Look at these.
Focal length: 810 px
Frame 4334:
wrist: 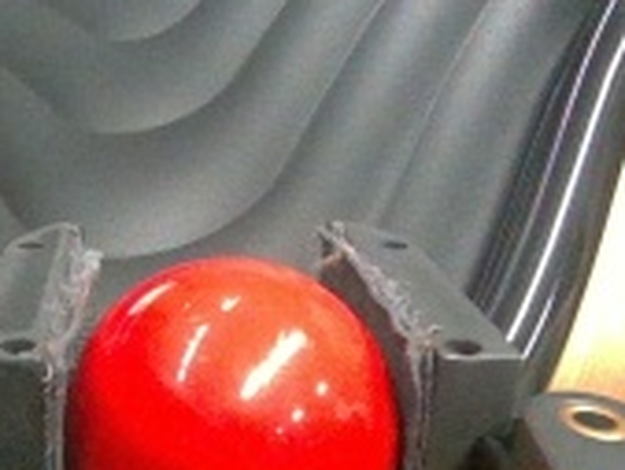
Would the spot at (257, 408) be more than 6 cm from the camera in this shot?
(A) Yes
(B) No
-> (A)
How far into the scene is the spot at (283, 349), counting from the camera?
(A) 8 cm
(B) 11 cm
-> (A)
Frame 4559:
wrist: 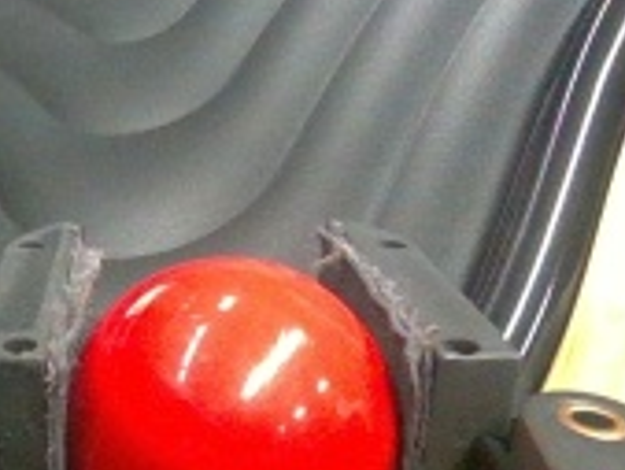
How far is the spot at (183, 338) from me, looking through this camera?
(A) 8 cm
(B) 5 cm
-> (A)
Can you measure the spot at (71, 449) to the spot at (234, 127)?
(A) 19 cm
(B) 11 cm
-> (B)
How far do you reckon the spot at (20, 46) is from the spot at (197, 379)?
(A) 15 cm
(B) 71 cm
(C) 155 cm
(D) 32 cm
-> (A)
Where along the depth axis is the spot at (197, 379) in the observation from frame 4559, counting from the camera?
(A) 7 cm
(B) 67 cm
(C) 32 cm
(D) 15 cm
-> (A)
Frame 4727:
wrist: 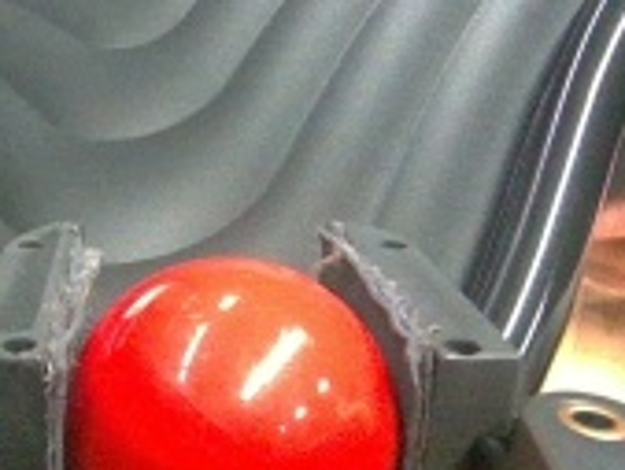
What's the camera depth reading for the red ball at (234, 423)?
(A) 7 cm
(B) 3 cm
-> (A)
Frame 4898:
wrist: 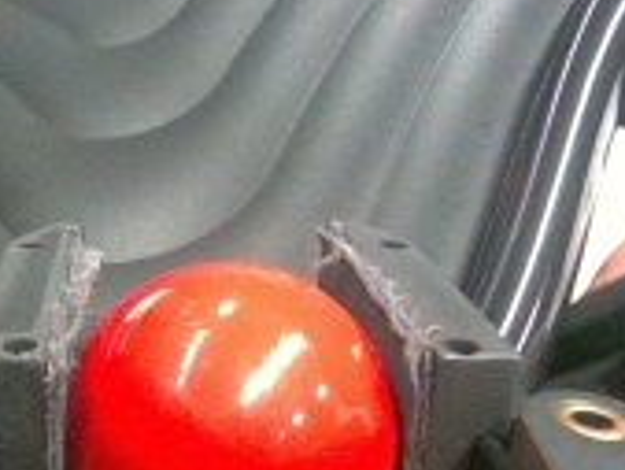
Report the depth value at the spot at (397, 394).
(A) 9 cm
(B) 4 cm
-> (A)
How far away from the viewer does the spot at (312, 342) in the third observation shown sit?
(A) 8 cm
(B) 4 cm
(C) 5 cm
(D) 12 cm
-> (A)
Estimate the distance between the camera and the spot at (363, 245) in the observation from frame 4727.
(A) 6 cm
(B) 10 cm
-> (B)
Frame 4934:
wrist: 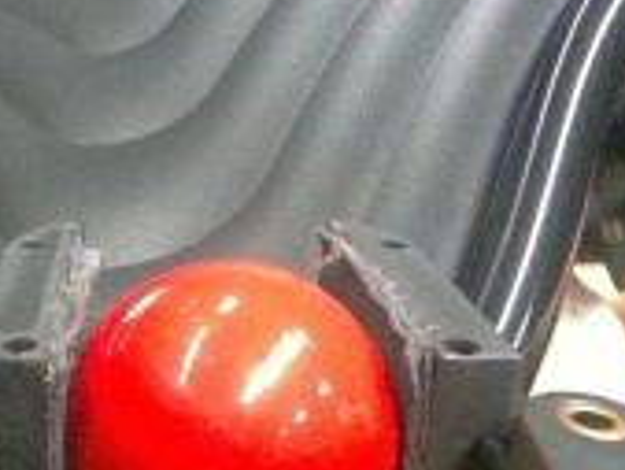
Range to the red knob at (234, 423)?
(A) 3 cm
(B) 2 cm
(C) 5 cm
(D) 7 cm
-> (D)
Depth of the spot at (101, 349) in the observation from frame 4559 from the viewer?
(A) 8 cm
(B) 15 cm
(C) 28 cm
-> (A)
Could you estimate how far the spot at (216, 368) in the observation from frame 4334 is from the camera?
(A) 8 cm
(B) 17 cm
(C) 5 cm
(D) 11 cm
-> (A)
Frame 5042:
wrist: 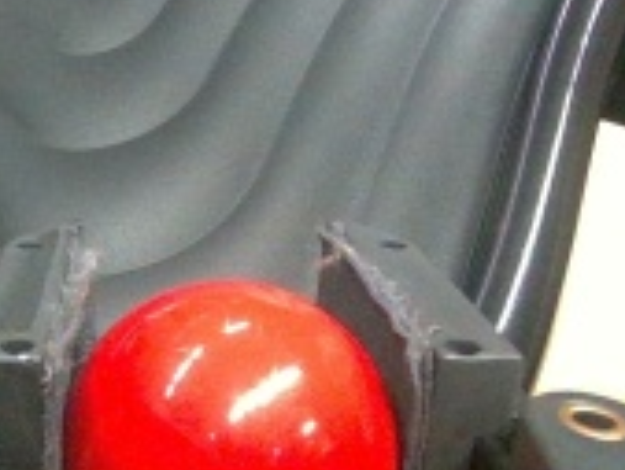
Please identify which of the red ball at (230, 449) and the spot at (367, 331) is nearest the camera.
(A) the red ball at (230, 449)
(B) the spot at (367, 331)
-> (A)
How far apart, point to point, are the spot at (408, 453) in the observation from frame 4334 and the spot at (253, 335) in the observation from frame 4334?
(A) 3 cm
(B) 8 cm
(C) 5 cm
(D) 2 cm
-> (D)
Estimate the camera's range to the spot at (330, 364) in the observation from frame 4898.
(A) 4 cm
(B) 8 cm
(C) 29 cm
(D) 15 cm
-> (B)
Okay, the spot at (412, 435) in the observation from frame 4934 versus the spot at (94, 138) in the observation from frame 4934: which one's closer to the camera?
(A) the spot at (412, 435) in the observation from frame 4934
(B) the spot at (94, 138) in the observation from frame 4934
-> (A)
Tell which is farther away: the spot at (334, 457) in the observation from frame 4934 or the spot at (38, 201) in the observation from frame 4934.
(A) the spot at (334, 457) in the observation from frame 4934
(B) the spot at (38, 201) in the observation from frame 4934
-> (B)
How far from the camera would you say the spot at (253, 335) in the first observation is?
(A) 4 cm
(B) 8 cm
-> (B)
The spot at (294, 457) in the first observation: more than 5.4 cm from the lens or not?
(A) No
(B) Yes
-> (B)
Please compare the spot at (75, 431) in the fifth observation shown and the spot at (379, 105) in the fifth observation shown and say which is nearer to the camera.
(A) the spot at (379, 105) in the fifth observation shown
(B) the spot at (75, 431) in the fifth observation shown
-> (B)
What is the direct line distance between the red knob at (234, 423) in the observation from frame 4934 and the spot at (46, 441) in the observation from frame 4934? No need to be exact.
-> 2 cm
